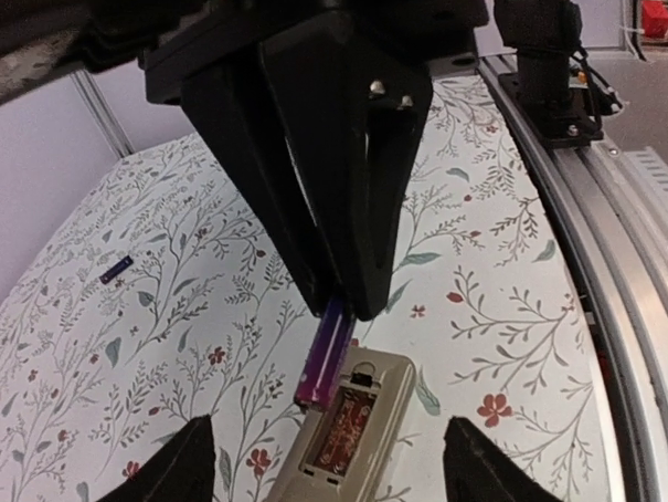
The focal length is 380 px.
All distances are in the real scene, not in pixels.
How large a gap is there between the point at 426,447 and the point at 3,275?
64.1 cm

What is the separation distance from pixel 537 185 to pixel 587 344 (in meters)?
0.17

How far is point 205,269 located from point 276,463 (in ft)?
0.64

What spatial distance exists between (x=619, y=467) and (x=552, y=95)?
35.4cm

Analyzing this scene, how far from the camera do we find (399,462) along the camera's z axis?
169 millimetres

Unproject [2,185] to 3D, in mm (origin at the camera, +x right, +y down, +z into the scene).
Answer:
(-551, -107, 451)

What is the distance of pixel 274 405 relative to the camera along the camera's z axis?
213mm

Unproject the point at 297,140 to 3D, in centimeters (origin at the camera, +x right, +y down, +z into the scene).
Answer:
(-0.8, -2.5, 8.2)

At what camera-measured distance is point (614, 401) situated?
6.18 inches

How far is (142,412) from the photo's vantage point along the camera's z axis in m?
0.23

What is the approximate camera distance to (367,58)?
7.5cm

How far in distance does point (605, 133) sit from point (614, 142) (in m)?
0.02

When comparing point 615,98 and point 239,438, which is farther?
point 615,98

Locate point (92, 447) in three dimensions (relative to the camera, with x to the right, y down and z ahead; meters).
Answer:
(-0.180, 0.147, 0.215)

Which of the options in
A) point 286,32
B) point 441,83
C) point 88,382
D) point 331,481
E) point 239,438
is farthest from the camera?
point 441,83

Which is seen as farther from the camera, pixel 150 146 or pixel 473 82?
pixel 150 146

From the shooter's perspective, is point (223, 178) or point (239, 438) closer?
point (239, 438)

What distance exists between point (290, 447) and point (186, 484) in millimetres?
131

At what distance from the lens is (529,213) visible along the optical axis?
0.27 meters

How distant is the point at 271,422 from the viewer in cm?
20.5

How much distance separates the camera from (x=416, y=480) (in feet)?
0.52

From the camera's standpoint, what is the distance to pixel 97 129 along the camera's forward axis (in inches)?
26.24

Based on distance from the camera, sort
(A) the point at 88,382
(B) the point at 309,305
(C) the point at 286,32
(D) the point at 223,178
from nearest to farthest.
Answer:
(C) the point at 286,32 → (B) the point at 309,305 → (A) the point at 88,382 → (D) the point at 223,178
